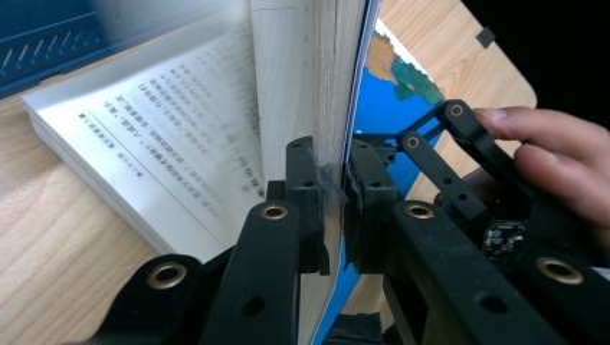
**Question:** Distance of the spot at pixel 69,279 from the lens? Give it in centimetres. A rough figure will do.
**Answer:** 14 cm

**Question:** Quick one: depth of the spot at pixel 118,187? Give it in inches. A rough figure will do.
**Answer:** 6 in

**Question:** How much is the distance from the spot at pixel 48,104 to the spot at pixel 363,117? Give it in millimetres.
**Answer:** 212 mm

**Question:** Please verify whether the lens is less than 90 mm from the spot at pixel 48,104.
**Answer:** nope

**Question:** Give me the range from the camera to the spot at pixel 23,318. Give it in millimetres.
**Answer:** 133 mm

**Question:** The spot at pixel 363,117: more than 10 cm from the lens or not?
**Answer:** yep

